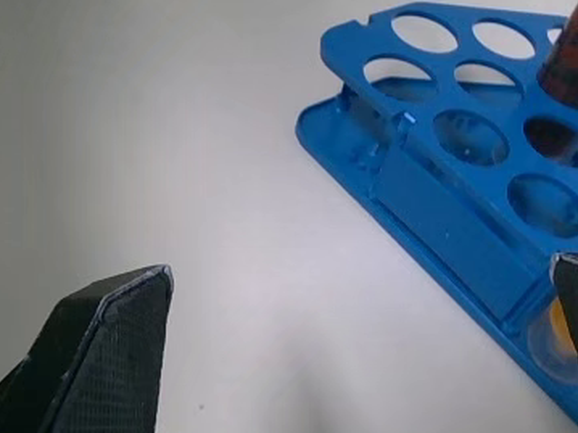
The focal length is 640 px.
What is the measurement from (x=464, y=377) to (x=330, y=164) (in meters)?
0.098

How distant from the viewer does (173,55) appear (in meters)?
0.284

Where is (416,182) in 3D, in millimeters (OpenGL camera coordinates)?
(44, 11, -218)

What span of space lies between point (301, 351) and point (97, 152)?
0.108 meters

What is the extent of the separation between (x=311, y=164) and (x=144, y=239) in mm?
76

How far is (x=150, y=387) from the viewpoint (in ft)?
0.292

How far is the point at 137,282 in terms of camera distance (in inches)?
3.47

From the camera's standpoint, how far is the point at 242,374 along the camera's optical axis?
0.194m

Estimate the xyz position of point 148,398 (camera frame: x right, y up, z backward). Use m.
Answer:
(-0.020, -0.026, -0.089)

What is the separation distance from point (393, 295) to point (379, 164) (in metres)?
0.061

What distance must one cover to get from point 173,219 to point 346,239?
0.209ft

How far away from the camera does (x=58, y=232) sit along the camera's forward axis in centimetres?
21.5

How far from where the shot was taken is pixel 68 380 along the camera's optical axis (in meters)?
0.065

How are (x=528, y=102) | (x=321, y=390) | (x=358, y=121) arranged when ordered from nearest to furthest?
(x=321, y=390) < (x=528, y=102) < (x=358, y=121)

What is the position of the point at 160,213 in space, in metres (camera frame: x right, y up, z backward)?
(-0.045, 0.001, -0.229)

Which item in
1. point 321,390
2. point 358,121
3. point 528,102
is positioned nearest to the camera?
point 321,390

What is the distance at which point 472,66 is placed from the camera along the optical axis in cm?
26.6

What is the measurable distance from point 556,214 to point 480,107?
4.8 cm

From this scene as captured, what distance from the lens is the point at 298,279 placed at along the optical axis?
8.73 inches

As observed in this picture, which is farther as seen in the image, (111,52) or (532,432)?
(111,52)

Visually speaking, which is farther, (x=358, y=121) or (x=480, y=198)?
(x=358, y=121)

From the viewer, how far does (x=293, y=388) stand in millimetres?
194
